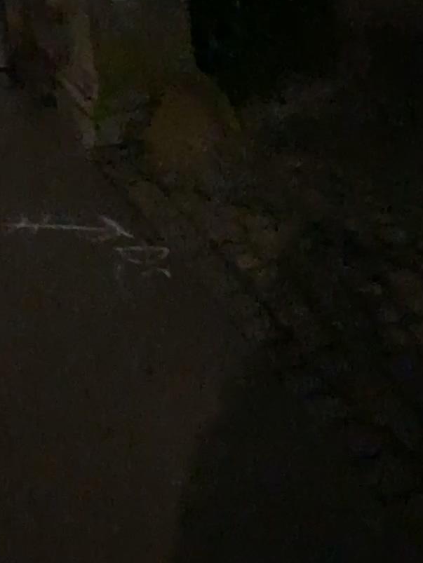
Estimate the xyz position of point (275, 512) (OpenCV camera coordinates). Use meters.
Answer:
(0.11, 0.40, 1.97)

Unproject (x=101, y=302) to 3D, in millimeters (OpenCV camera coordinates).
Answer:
(-259, 49, 2643)

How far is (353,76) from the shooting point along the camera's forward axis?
4.45 metres

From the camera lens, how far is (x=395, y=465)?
2065mm

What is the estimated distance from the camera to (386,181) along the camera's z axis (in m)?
3.29

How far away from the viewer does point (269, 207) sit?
308cm

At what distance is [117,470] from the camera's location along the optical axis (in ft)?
6.88

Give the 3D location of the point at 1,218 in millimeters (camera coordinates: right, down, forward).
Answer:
(-581, -175, 3075)

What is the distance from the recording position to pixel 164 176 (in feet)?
10.7

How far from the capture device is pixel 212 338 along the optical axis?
2476 millimetres

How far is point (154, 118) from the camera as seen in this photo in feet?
11.2

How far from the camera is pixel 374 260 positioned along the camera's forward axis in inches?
110
